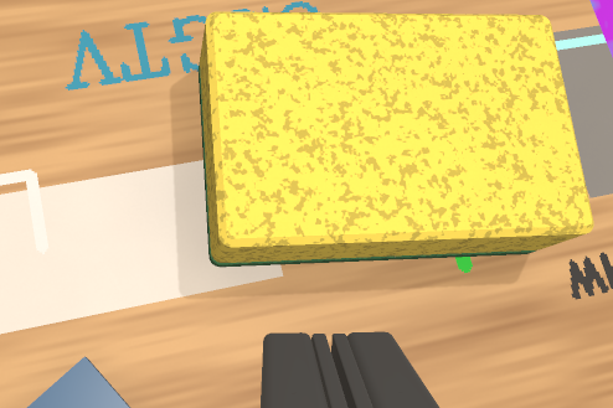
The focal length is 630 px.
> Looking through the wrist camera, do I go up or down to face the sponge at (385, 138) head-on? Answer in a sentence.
To be aimed dead at the sponge at (385, 138), I should move in my camera view up.
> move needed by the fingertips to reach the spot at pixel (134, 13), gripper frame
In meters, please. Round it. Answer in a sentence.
From the current fingertip position, the spot at pixel (134, 13) is reached by moving 0.05 m to the left, 0.06 m up and 0.15 m forward.
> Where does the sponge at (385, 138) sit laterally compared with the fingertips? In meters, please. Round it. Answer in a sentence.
The lateral offset of the sponge at (385, 138) from the gripper fingertips is 0.03 m to the right.
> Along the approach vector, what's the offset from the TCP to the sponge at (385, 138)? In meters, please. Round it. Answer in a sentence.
The forward distance from the fingertips along the tool axis to the sponge at (385, 138) is 0.10 m.
